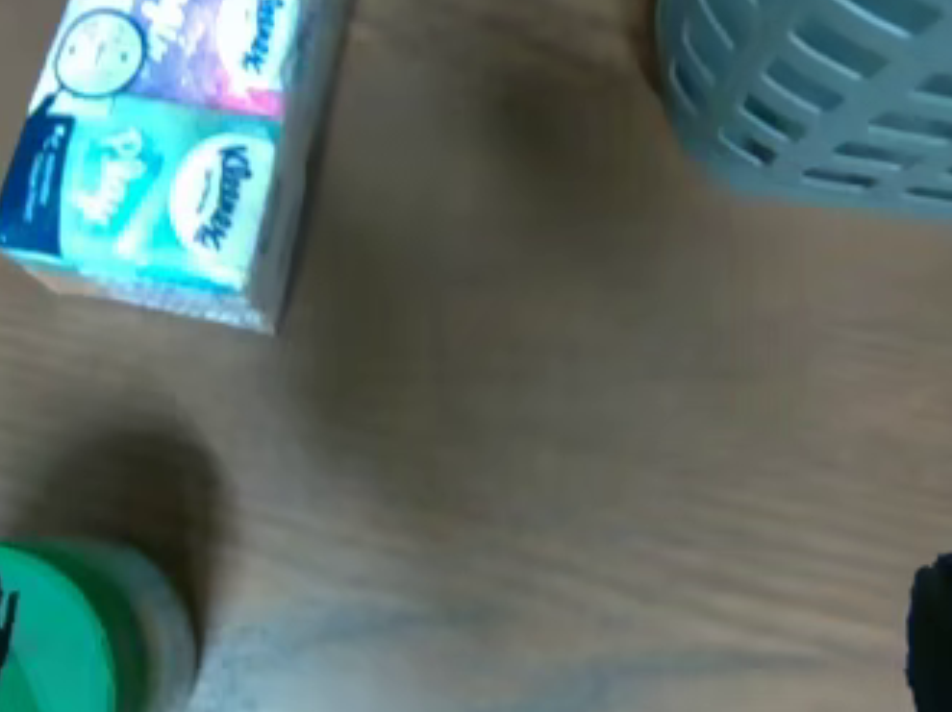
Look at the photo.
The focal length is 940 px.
[request] How far do the fingertips need to slide left or right to match up with the tissue pack? (in centimeters) A rough figure will do.
[reply] Left by 7 centimetres.
[request] How far away along the pointing direction is the tissue pack from the gripper fingertips? (in centimeters) A rough figure will do.
[reply] Around 20 centimetres.
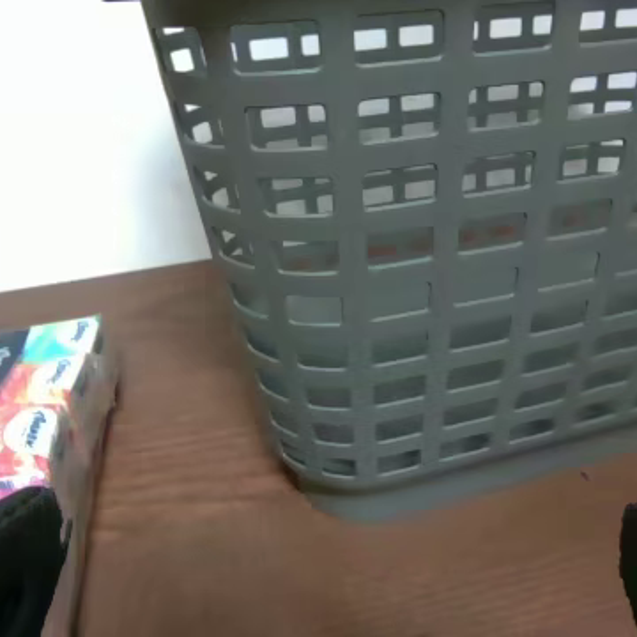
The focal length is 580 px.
[request] How far do the fingertips need to slide left or right to match up with the long tissue pack seen at (6,434)? (in centimeters) A rough figure will do.
[reply] Left by 17 centimetres.
[request] How far away along the pointing direction is the long tissue pack seen at (6,434) from the gripper fingertips? (in centimeters) A rough figure will do.
[reply] Around 17 centimetres.
